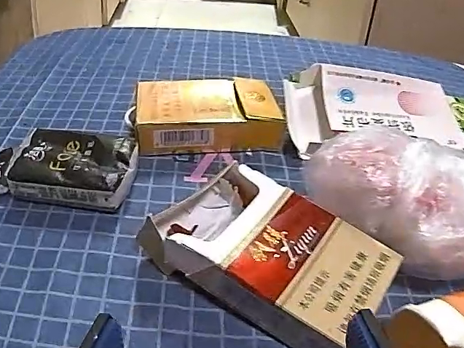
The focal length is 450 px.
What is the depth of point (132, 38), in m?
0.421
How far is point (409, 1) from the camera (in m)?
0.937
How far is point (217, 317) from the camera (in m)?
0.185
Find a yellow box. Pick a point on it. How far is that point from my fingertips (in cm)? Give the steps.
Where the fingertips would meet: pixel (230, 315), depth ≈ 13.1 cm
Yellow box: pixel (179, 113), depth ≈ 26.4 cm
Forward = object depth - fingertip depth = 26.4 - 13.1 = 13.3 cm
Right of the fingertips ≈ -3.1 cm
Down from the fingertips ≈ -8.6 cm
Total distance = √(forward² + right² + down²) = √(13.3² + (-3.1)² + (-8.6)²) = 16.1 cm
